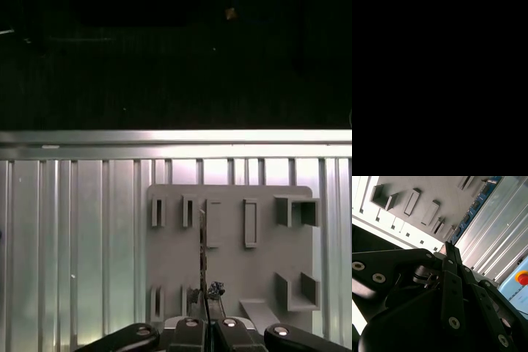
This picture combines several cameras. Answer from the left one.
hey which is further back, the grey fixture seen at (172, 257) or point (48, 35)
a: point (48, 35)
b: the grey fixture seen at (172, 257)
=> a
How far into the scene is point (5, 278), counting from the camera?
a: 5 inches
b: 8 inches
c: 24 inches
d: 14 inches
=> d
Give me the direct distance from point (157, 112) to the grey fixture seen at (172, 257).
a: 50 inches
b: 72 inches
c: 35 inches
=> c
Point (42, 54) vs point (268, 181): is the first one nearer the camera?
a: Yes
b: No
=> b
